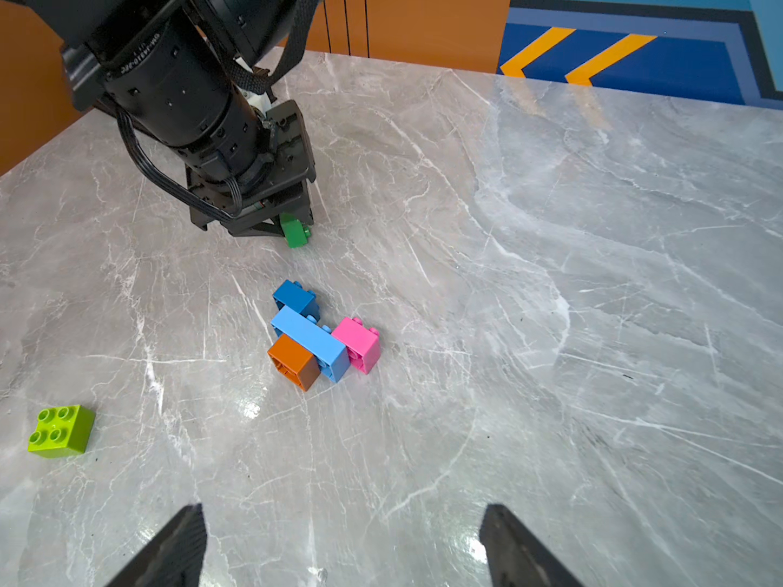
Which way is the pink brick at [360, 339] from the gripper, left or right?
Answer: right
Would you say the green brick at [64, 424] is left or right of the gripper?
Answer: left
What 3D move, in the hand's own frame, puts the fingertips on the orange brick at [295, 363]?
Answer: 1.5 inches left, then 2.4 inches down, then 6.4 inches forward
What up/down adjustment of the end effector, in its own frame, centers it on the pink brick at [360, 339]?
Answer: 1.9 inches down
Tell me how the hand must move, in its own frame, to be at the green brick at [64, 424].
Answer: 8.5 inches left, then 4.2 inches down, then 6.0 inches forward
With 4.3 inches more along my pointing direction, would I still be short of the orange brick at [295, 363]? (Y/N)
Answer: Y
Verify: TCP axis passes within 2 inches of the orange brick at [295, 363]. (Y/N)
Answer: N
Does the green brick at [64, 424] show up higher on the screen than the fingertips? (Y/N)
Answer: Y
